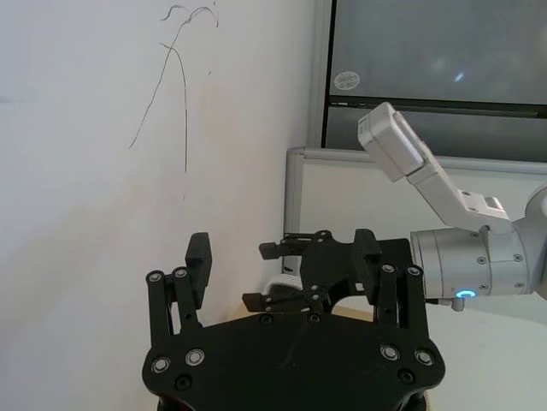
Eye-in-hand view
The estimated depth of point (452, 322) from the camera is 90 cm.
Looking at point (131, 277) and point (410, 65), the one further back is point (410, 65).
Measured point to point, point (452, 322) and point (61, 283) are 96 cm apart.
From the lens, point (314, 211) is about 101 cm away.
The camera depth at point (310, 106) is 123 cm.
Checking point (418, 99) against point (61, 283), the one with less depth is point (61, 283).
